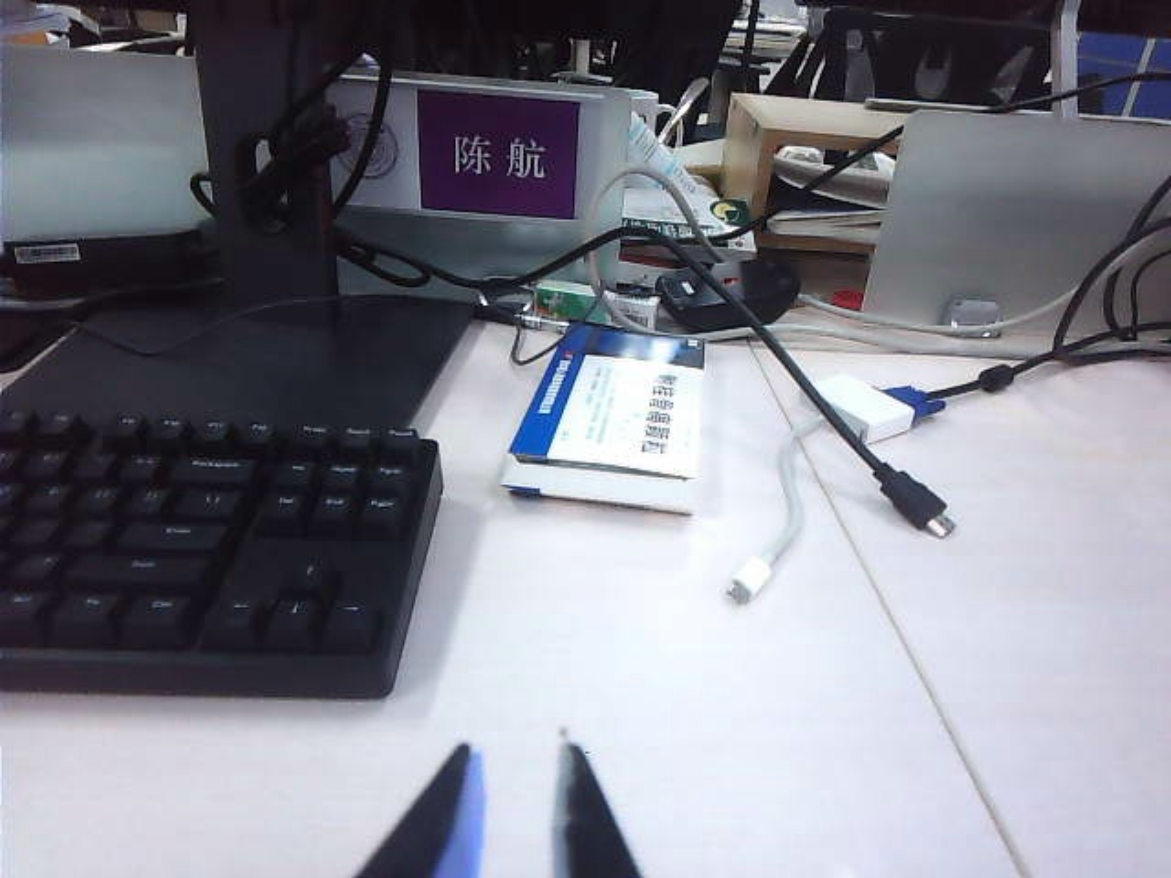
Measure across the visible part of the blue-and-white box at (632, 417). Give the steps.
Physical size ≈ 9.7 cm
Opposite edges: (529, 406), (702, 426)
Apparent size = √((702 − 529)² + (426 − 406)²) = 174 px
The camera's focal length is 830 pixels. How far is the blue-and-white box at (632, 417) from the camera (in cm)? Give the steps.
Distance = focal length × physical size / apparent size = 830 × 9.7 / 174 = 46.3 cm
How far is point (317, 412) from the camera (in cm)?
43.9
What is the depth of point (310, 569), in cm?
30.1
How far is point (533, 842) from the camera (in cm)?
25.4
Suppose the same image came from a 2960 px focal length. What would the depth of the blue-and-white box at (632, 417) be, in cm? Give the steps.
Distance = focal length × physical size / apparent size = 2960 × 9.7 / 174 = 165.0 cm
